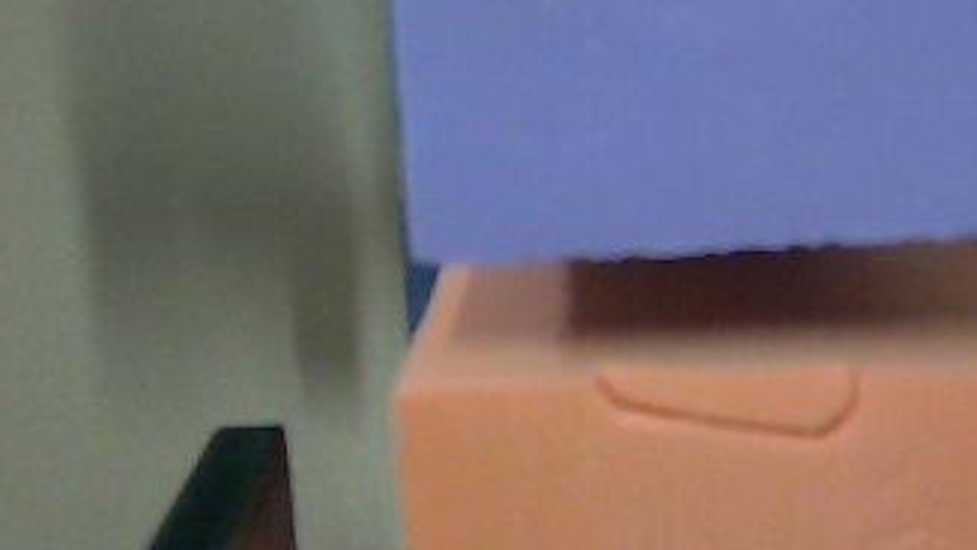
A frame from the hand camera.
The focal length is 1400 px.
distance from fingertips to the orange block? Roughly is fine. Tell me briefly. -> Close to 46 millimetres.
